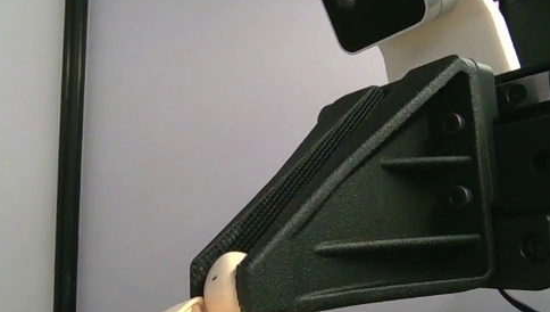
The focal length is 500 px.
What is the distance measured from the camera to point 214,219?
823 millimetres

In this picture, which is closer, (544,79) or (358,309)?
(544,79)

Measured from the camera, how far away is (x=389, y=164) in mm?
131

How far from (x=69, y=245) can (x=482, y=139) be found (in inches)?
34.67

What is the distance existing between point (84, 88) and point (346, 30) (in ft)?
2.700

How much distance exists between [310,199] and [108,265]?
2.775 feet

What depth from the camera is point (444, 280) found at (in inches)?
5.23

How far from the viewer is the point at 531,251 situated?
135 millimetres

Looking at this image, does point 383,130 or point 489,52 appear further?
point 489,52

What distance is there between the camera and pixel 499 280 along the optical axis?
13.7cm

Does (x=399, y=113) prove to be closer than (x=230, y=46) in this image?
Yes

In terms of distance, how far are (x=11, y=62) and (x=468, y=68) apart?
0.811 metres

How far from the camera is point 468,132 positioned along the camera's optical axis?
13.9 cm

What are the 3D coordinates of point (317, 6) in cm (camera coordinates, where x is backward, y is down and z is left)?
(-78.1, -23.2, -6.7)

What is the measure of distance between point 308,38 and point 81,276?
58.8 cm

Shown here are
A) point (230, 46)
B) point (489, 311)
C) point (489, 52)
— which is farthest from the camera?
point (230, 46)

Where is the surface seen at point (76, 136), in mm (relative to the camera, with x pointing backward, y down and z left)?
(-902, -36, 360)

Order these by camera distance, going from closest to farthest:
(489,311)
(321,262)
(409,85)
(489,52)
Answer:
(321,262), (409,85), (489,52), (489,311)

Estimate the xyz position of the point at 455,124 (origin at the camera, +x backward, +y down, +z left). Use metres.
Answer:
(-0.141, -0.009, -0.051)

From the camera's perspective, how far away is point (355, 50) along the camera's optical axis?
0.188 metres

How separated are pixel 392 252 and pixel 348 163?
0.026 m

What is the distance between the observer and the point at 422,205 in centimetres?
13.5

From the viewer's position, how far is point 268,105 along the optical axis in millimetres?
801
